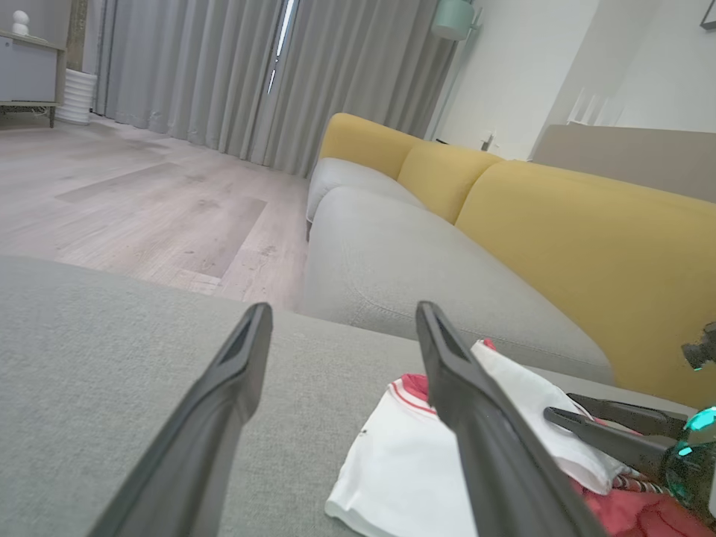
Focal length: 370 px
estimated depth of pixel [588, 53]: 66 inches.
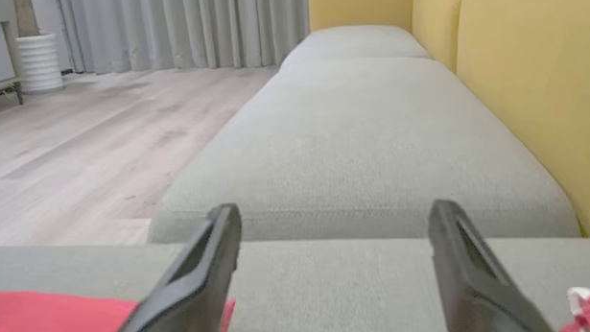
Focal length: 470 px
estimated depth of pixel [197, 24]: 146 inches.
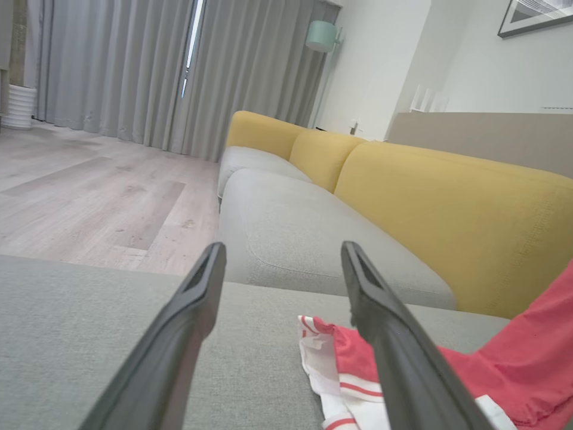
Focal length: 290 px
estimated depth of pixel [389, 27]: 85 inches.
